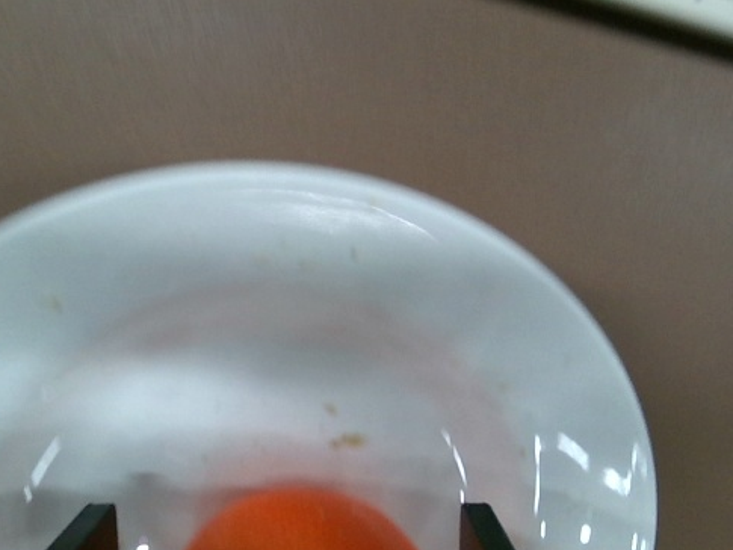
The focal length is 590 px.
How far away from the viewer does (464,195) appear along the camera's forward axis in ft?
0.564

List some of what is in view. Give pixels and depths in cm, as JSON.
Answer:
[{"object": "plate", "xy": [293, 305], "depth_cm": 16.1}]

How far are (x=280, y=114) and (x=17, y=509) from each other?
0.442 ft

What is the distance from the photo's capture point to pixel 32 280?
13.4 cm

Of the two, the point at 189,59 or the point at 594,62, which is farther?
the point at 594,62

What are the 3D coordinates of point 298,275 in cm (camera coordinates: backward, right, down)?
(-15.4, -1.8, 0.0)

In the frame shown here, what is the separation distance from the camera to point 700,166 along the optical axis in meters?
0.186

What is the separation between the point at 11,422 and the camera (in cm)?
14.7

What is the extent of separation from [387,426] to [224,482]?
0.171 feet

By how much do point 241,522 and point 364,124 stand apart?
113mm

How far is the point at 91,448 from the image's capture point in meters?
0.159

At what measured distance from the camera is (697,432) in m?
0.210

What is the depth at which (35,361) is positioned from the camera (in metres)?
0.144

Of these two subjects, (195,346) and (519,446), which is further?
(519,446)

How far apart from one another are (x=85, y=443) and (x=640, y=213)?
0.178 meters

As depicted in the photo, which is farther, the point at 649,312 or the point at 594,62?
the point at 649,312

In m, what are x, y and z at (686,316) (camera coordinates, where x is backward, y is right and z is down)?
(-0.198, 0.105, 0.014)

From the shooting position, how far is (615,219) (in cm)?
18.4
